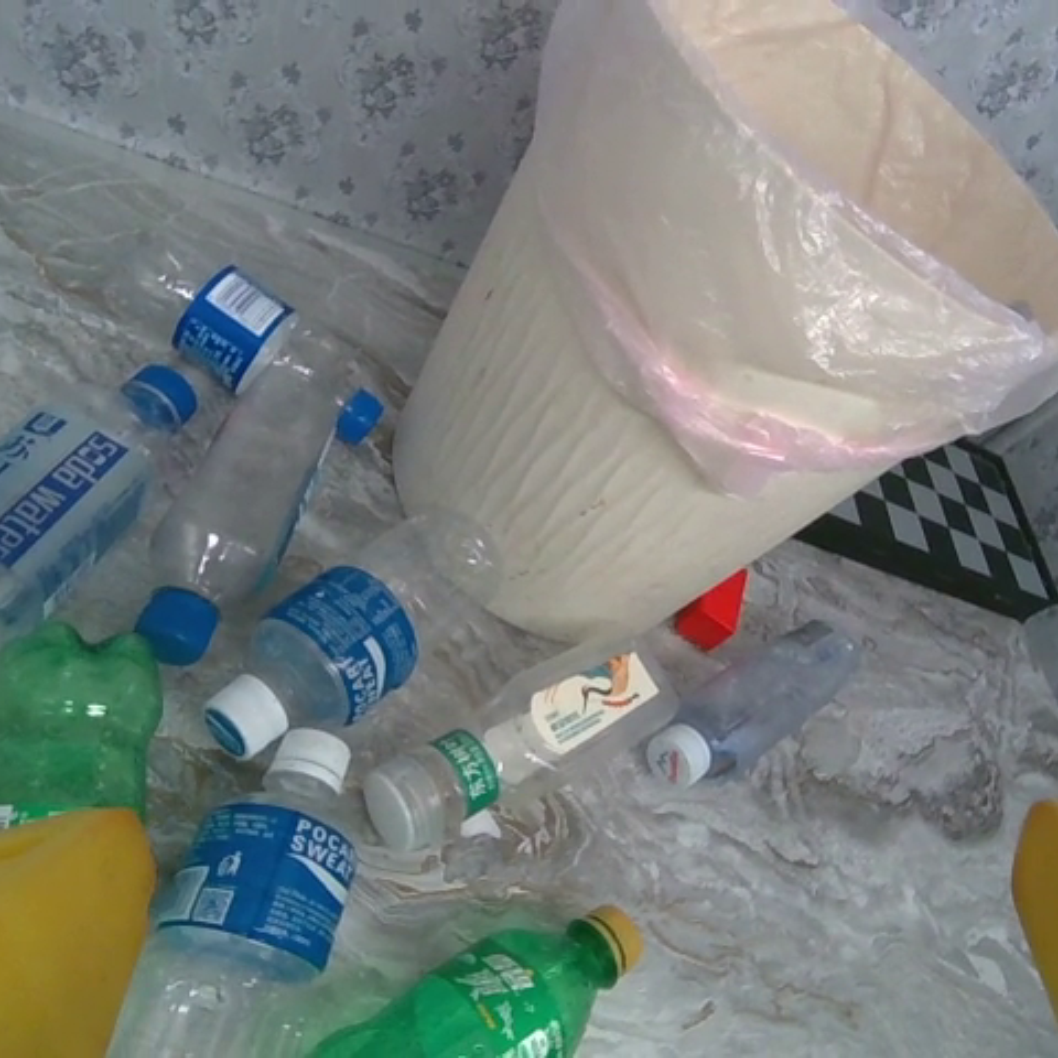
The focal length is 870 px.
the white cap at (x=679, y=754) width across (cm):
3.1
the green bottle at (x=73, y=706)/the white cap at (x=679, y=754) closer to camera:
green bottle
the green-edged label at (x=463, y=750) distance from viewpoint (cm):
39.3
